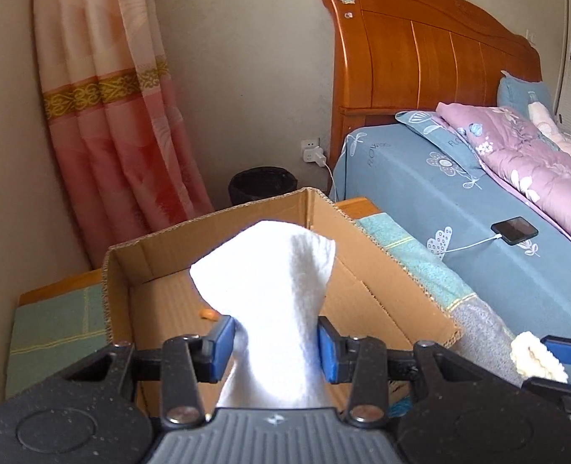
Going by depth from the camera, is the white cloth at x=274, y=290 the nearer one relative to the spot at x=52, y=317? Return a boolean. True
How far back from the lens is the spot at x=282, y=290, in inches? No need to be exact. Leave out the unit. 5
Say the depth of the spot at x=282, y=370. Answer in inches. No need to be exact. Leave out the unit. 5
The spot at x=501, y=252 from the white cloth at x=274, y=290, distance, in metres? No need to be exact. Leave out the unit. 0.67
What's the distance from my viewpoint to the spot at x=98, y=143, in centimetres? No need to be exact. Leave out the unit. 60
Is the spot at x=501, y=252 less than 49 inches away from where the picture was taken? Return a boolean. True
